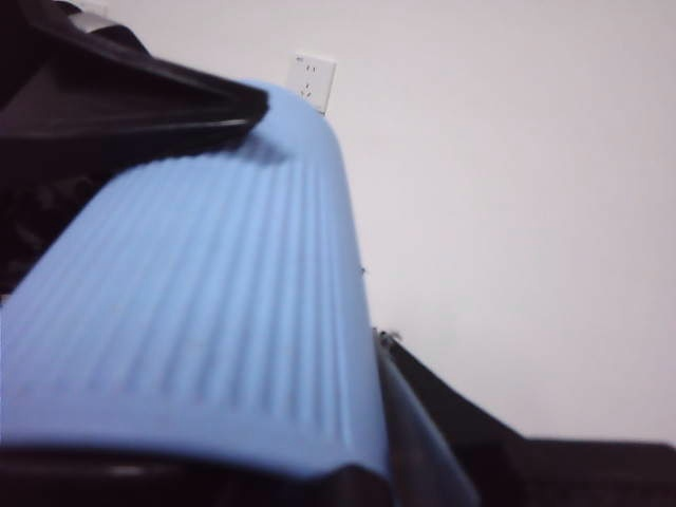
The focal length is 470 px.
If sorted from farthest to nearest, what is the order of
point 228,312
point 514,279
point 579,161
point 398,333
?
point 398,333 > point 514,279 > point 579,161 > point 228,312

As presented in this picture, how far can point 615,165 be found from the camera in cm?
68.1

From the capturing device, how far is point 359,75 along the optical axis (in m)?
0.79

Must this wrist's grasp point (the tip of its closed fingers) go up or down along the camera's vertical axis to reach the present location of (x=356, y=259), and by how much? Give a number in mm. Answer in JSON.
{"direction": "up", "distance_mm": 24}

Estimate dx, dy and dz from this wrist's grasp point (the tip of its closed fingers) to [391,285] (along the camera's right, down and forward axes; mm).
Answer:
(76, 31, 665)

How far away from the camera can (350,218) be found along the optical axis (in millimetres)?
132

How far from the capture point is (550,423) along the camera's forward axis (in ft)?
2.43

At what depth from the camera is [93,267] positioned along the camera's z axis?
0.09 meters

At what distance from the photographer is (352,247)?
0.12 m

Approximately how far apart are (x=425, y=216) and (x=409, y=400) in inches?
27.33

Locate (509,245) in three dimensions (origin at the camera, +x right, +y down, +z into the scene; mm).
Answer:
(252, -10, 736)

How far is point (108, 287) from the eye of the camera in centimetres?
8.2

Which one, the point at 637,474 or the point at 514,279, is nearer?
the point at 637,474

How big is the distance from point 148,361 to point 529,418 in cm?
78.8

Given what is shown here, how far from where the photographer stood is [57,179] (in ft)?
0.38

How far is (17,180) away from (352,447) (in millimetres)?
101

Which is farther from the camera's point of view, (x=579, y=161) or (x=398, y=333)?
(x=398, y=333)

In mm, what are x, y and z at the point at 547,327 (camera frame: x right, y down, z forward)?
(307, 116, 730)

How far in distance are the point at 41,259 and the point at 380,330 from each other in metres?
0.73

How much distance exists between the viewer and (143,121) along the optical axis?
4.37 inches

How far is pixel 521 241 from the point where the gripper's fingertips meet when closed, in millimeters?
656

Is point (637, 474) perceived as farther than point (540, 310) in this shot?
No

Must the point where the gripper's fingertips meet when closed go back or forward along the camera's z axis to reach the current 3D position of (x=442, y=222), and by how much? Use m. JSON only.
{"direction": "forward", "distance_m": 0.632}

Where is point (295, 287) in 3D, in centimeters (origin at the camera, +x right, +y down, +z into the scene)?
(-1.0, 0.7, 9.2)

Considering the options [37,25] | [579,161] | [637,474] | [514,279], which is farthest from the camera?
[514,279]

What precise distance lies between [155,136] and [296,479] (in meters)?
0.08

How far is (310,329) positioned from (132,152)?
0.06 metres
